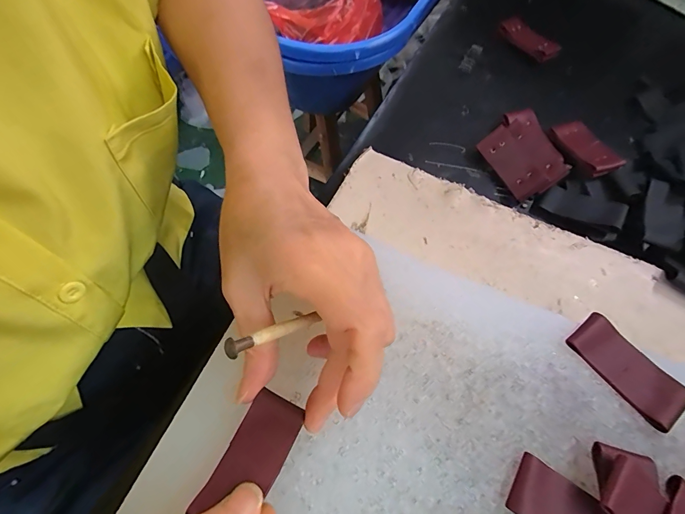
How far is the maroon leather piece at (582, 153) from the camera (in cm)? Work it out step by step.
Endpoints: (556, 125), (609, 172)
True size ≈ 6.1 cm
Size in pixels = √((609 - 556)² + (172 - 125)²) = 71 px
Focal length ≈ 370 px
Depth = focal length · true size / size in pixels = 370 · 6.1 / 71 = 31.8 cm
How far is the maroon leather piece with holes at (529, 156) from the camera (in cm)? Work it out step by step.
Endpoints: (504, 114), (553, 185)
True size ≈ 7.3 cm
Size in pixels = √((553 - 504)² + (185 - 114)²) = 86 px
Depth = focal length · true size / size in pixels = 370 · 7.3 / 86 = 31.4 cm
